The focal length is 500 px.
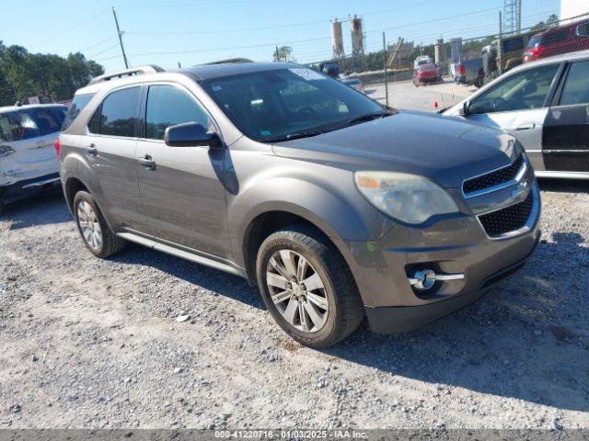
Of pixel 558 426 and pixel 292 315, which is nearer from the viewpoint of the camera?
pixel 558 426

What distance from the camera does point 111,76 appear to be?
6.23m

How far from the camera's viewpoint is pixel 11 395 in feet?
10.8

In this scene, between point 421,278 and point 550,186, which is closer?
point 421,278

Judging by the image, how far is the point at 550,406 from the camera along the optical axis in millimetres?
2521

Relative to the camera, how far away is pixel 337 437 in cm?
251

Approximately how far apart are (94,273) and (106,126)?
5.07ft

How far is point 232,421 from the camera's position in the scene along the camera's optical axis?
273 cm

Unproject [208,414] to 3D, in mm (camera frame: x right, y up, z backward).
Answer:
(-479, -1084, -2803)

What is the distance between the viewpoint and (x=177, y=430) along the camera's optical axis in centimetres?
271

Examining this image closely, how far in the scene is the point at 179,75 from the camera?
3.97m

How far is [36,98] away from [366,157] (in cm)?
2752

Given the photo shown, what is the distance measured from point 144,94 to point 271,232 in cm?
182

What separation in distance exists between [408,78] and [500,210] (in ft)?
140

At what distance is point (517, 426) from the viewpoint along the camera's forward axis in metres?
2.42

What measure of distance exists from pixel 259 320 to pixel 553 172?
3.81m

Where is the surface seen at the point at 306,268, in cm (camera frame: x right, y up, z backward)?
(8, -30, -308)

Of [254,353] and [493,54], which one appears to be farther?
[493,54]

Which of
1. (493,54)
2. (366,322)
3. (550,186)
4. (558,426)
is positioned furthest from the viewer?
(493,54)

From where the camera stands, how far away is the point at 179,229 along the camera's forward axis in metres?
4.01

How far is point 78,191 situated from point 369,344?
3.74 meters

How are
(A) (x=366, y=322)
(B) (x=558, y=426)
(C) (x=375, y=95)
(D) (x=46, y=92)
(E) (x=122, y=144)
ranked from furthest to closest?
(D) (x=46, y=92) → (C) (x=375, y=95) → (E) (x=122, y=144) → (A) (x=366, y=322) → (B) (x=558, y=426)

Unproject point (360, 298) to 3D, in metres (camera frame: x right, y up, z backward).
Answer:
(0.38, -0.45, -2.94)
